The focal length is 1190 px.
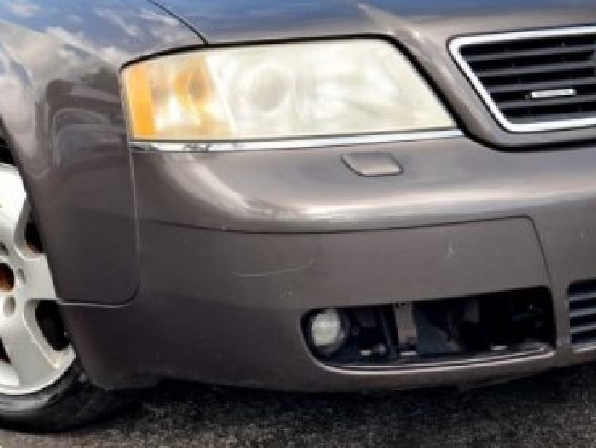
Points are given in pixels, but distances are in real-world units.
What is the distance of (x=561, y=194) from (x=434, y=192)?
215 mm

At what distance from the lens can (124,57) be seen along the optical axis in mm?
2019

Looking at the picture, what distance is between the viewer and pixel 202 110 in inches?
76.8

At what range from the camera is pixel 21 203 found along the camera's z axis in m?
2.30

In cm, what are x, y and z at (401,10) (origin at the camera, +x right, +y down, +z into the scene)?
(18, -37, 205)

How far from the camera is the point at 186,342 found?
6.63 ft

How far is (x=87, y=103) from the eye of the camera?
6.75 ft

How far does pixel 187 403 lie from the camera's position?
2.60 meters

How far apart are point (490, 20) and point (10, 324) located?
43.9 inches

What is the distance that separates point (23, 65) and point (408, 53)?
0.74 meters

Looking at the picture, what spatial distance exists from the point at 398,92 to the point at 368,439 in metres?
0.76

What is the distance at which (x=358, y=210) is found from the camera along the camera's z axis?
6.13ft

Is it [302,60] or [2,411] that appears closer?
[302,60]

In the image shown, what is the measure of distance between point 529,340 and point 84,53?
0.91 m

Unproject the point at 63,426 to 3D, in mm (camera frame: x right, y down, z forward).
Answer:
(-465, 399, 2410)

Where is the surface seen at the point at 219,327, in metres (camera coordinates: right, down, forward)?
(-0.13, 0.17, 1.98)

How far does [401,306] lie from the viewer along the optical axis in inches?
77.4

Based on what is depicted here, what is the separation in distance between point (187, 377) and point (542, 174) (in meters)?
0.69

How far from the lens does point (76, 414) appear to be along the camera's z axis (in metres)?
2.38
